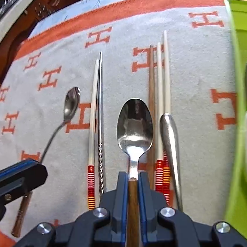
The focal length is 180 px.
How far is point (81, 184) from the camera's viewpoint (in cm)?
18.3

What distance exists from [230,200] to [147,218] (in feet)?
0.184

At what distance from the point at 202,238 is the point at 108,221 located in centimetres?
4.4

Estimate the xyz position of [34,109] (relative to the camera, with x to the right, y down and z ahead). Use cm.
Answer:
(-14.5, -2.4, 26.8)

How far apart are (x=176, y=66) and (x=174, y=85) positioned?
2.7 centimetres

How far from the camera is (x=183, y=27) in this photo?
0.216m

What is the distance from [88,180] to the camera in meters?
0.175

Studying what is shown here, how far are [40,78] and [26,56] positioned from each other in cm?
13.9

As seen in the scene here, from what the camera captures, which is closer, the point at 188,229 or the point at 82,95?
the point at 188,229

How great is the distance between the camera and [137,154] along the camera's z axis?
129 mm

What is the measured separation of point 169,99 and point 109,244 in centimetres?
14.7

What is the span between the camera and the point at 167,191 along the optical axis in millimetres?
144

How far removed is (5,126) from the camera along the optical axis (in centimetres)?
29.4

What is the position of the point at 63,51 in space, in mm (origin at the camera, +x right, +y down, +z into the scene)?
(-112, -133, 304)

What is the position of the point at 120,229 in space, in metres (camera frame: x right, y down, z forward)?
(-0.002, 0.047, 0.070)

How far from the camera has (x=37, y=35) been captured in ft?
1.341

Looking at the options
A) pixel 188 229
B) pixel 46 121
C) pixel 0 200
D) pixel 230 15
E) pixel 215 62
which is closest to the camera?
pixel 188 229

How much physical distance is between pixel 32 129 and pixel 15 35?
0.426 metres

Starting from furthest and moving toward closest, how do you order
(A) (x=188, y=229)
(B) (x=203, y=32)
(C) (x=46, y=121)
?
1. (C) (x=46, y=121)
2. (B) (x=203, y=32)
3. (A) (x=188, y=229)

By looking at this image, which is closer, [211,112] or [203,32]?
[211,112]

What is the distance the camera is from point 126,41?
0.246 meters

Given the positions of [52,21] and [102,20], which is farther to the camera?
[52,21]

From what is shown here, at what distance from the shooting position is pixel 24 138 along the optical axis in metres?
0.253
